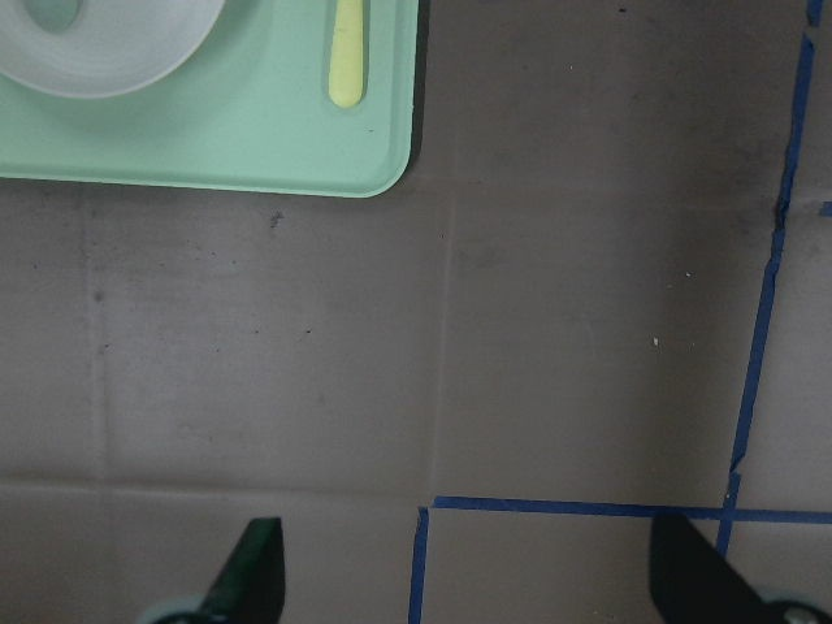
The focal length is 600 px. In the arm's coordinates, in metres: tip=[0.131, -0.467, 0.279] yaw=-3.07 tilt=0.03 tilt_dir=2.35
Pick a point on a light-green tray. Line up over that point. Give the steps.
Light-green tray: pixel (243, 117)
Spot straight below the gripper: (430, 346)
Gap right in the image ≈ -0.121 m
Gap up in the image ≈ 0.157 m
Image right, in the arm's axes = (cos(yaw), sin(yaw)) = (cos(-3.07), sin(-3.07)) = (-0.997, -0.072)
Image up, in the arm's axes = (-sin(yaw), cos(yaw)) = (0.072, -0.997)
Move = gap right × image right + gap up × image up = -0.121 × (-0.997, -0.072) + 0.157 × (0.072, -0.997) = (0.132, -0.148) m
Target = tip + move = (0.131, -0.467) + (0.132, -0.148) = (0.263, -0.615) m
Distance to move = √(0.132² + (-0.148)²) = 0.198 m
Lined up before the move (within 0.02 m)? 0.198 ≥ 0.02, so no
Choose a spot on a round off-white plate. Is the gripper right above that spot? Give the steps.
Round off-white plate: pixel (120, 46)
Spot straight below the gripper: (430, 346)
Gap right in the image ≈ -0.196 m
Gap up in the image ≈ 0.203 m
Image right, in the arm's axes = (cos(yaw), sin(yaw)) = (cos(-3.07), sin(-3.07)) = (-0.997, -0.072)
Image up, in the arm's axes = (-sin(yaw), cos(yaw)) = (0.072, -0.997)
Move = gap right × image right + gap up × image up = -0.196 × (-0.997, -0.072) + 0.203 × (0.072, -0.997) = (0.210, -0.188) m
Target = tip + move = (0.131, -0.467) + (0.210, -0.188) = (0.341, -0.655) m
Distance to move = √(0.210² + (-0.188)²) = 0.282 m
Lined up (within 0.02 m)? 0.282 ≥ 0.02, so no
